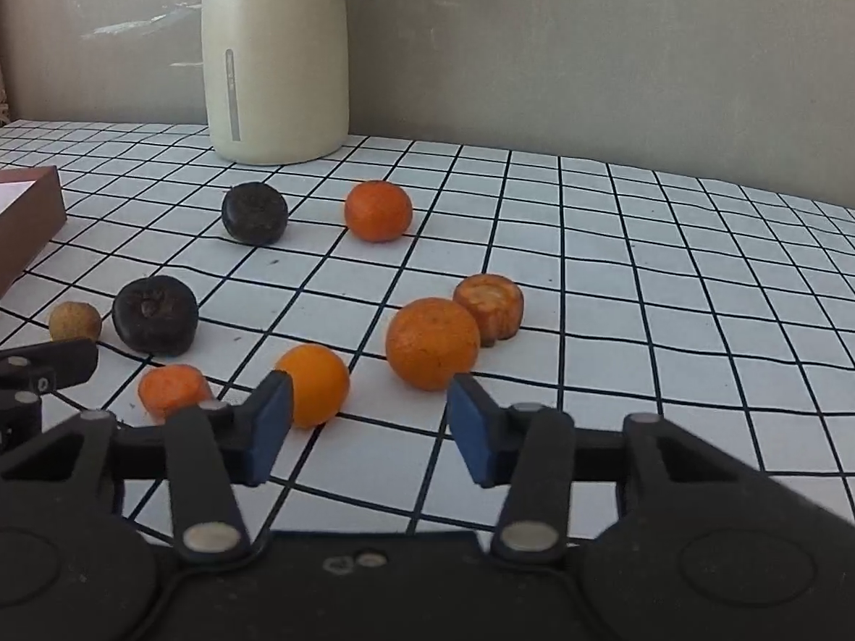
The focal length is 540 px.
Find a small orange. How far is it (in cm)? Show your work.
Position in the image: (314, 385)
Edge pixels: (302, 344), (328, 420)
Apparent span = √((328 − 302)² + (420 − 344)²) = 80 px
Physical span ≈ 3.1 cm
Depth = focal length × physical span ÷ apparent span = 540 × 3.1 ÷ 80 = 20.9 cm
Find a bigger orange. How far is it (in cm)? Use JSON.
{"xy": [434, 344], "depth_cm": 21.2}
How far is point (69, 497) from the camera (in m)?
0.06
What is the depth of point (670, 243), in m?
0.34
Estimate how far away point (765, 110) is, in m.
0.42
